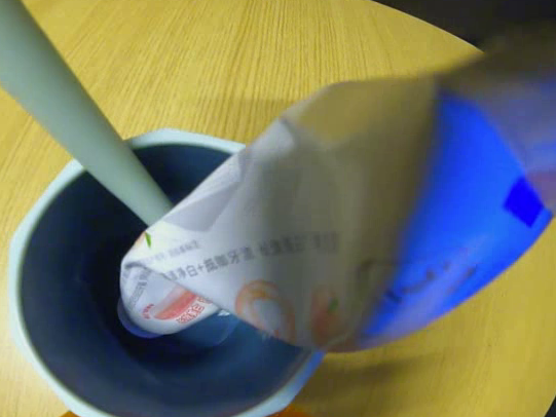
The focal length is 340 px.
Checking: how far is the pale toothbrush at pixel (15,59) from the pale grey-green cup at pixel (98,366), in m? Just the number. 0.089
Please report the distance between the lens and the pale grey-green cup at pixel (98,366). Measure in m. Just the number. 0.073
Depth of the pale toothbrush at pixel (15,59) from the viewer, in m? Just the number. 0.034
What's the depth of the spot at (326,390) in this frame, in m? Just the number. 0.160
Estimate the distance from the camera to the spot at (253,401). Measure in m. Just the number. 0.065
i need the depth for the spot at (98,68)
Measure in m. Just the number. 0.197
